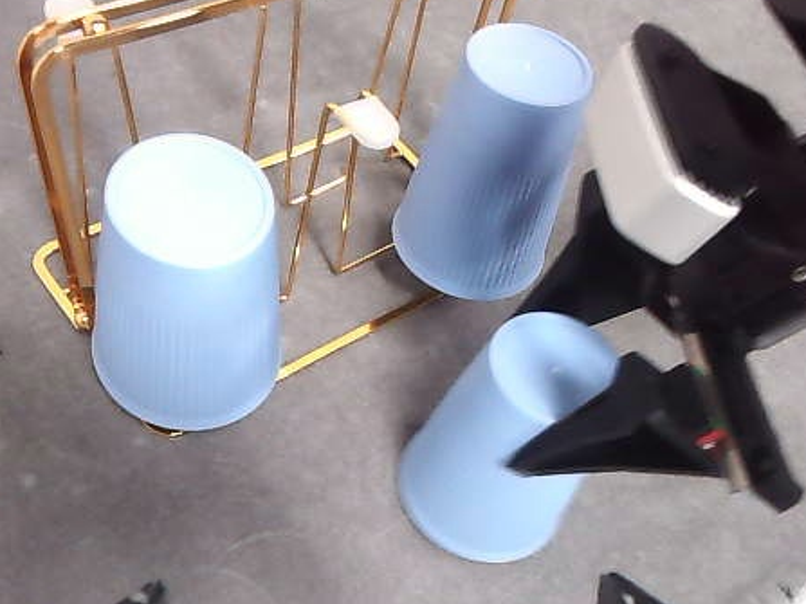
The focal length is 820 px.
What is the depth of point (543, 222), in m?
0.398
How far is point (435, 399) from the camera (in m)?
0.438
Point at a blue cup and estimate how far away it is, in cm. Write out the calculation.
Position in the image: (473, 220)
Opposite edges: (447, 293), (556, 34)
Apparent size = sqrt((556 - 447)**2 + (293 - 34)**2) = 281 px
Physical size ~ 12.6 cm
Distance from the camera = focal length * physical size / apparent size = 820 * 12.6 / 281 = 36.8 cm
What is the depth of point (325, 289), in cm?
45.7
